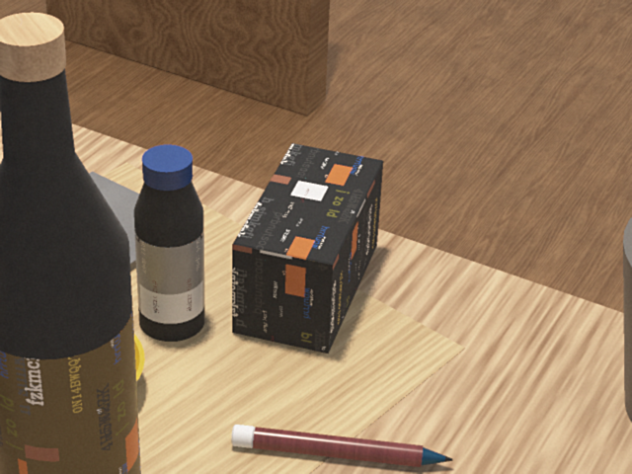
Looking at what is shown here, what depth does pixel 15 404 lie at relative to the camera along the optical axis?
2.240 feet

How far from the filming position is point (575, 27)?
262.2cm

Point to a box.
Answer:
(306,248)

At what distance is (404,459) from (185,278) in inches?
6.98

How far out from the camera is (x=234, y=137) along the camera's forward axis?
89.46 inches

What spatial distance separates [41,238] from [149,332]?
279 millimetres

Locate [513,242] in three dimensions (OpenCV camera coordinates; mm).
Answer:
(285, 8, 2069)

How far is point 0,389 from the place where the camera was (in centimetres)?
68.3

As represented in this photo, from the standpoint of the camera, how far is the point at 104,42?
246.8 cm

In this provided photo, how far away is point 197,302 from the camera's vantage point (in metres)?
0.899

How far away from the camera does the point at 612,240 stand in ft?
6.829

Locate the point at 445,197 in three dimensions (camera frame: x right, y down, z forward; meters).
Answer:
(0.196, -0.060, 2.158)

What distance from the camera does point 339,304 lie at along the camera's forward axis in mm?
904

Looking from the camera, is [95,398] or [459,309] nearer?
[95,398]

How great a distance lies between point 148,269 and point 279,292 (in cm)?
8.2

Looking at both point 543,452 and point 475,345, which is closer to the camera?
point 543,452

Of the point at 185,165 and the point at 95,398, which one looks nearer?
the point at 95,398

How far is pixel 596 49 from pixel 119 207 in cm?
169.8
